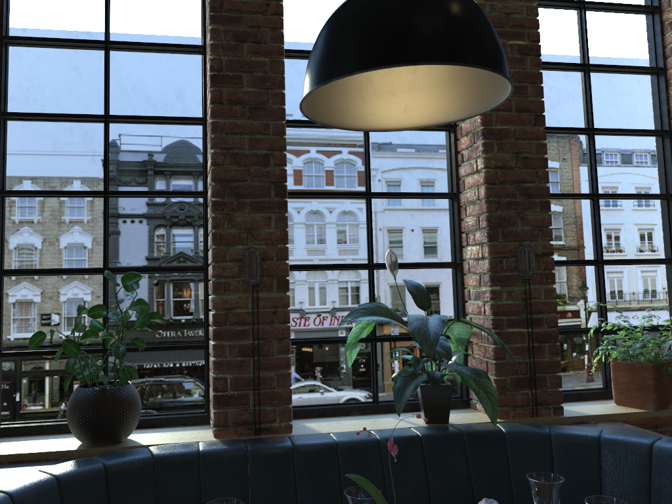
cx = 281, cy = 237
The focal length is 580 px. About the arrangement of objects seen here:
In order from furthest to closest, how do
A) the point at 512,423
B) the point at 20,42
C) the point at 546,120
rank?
the point at 546,120
the point at 20,42
the point at 512,423

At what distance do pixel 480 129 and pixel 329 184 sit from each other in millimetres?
722

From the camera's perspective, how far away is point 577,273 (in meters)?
2.93

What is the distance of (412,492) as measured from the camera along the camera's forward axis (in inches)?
85.3

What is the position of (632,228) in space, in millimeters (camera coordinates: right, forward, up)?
(1830, 3008, 44)

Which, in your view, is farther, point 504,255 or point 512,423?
point 504,255

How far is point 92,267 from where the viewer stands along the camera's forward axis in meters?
2.53

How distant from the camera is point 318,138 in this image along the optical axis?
109 inches

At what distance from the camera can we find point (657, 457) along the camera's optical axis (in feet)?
6.68

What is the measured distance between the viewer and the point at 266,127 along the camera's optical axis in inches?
95.5

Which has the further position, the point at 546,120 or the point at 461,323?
the point at 546,120

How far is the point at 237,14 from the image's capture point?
2.46m

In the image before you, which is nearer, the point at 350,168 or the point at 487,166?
the point at 487,166

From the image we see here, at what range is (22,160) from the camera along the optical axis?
2.53 m

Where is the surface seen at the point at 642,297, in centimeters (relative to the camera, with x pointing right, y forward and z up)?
(187, 298, -31)

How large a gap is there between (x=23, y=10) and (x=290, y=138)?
132 cm

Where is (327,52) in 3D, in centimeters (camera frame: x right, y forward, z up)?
(11, 134, 43)

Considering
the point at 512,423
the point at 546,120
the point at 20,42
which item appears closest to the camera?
the point at 512,423

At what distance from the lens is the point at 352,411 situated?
2627 mm

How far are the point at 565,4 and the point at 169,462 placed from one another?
294cm

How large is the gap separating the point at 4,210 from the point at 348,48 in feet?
6.01

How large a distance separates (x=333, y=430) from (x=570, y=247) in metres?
1.56

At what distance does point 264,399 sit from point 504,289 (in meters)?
1.16
